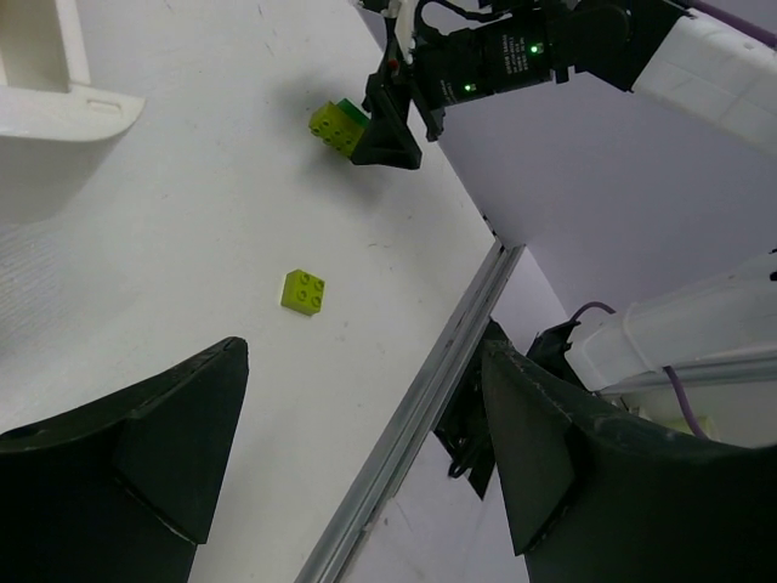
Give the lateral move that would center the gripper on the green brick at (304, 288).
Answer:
left by 6.4 cm
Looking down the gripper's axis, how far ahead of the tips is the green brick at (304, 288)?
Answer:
19.7 cm
